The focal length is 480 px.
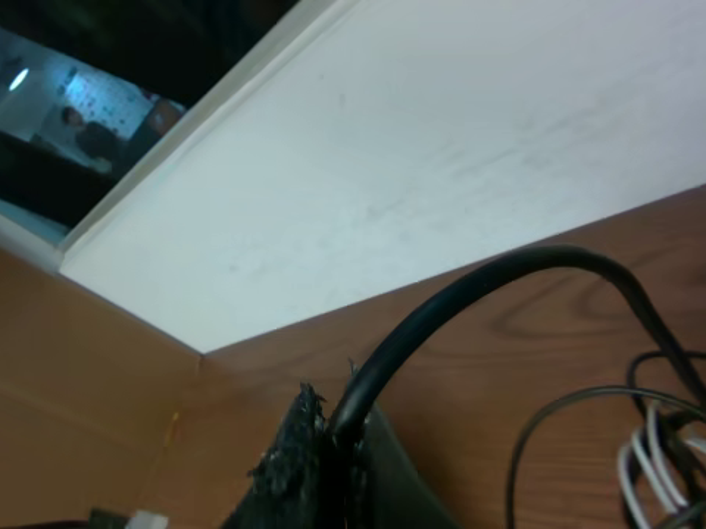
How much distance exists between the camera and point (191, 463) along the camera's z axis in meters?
0.837

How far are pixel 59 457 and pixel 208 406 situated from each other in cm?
26.6

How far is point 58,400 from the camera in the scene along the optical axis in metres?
0.819

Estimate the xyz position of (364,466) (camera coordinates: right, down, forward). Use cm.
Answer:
(0.1, 2.8, 6.6)

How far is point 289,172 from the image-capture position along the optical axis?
579 mm

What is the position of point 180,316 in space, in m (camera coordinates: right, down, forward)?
(-0.349, 0.105, 0.938)

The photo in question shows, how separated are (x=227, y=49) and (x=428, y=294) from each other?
40.1cm

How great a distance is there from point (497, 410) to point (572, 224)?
22.7 cm

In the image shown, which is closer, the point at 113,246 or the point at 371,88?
the point at 371,88

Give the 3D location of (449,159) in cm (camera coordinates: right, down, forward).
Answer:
(10.2, -11.3, 51.9)

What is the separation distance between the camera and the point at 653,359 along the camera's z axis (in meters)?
0.434

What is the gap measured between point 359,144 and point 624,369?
0.338 metres

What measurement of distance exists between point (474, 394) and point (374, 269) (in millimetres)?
232

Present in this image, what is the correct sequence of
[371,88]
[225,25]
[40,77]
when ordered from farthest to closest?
[40,77] → [225,25] → [371,88]

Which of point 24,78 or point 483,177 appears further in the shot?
point 24,78

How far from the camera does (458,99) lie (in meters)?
0.465

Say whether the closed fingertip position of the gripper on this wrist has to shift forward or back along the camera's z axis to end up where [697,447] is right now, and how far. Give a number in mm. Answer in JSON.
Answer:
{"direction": "forward", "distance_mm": 282}

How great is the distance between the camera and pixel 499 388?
518mm

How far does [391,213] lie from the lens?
598 mm

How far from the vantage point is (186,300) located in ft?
2.883

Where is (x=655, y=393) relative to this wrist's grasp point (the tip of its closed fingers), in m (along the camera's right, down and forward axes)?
(0.247, 0.068, 0.301)

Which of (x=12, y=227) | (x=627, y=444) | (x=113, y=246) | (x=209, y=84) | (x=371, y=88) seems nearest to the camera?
(x=627, y=444)

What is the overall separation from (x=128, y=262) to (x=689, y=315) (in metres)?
0.792

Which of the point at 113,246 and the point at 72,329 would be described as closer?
the point at 113,246

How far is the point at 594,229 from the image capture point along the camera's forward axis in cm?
54.7

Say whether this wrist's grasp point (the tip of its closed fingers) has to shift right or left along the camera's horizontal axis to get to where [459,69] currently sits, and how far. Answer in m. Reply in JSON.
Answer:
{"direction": "right", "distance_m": 0.104}

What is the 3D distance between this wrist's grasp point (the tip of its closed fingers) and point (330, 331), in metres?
0.691
